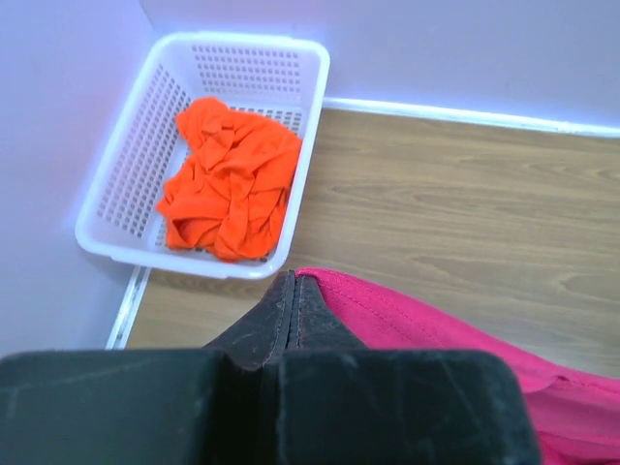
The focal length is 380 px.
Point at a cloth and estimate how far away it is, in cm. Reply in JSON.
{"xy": [223, 205], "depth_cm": 52.2}
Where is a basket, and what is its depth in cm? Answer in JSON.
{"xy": [272, 77], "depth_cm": 58.5}
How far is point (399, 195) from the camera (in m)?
0.548
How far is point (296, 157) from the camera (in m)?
0.499
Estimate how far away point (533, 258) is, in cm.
49.9
